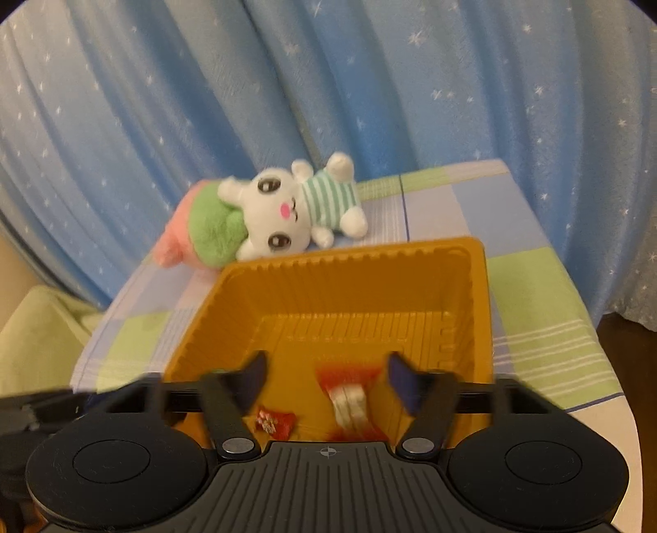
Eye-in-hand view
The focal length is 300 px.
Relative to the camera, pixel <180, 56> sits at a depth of 46.4 centimeters.
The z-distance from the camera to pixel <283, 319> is 34.6 centimeters.
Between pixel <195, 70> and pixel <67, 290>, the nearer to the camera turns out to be pixel <195, 70>.
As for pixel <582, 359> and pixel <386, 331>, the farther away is pixel <386, 331>.
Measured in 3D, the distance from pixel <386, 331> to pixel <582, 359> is 18.3 centimeters.
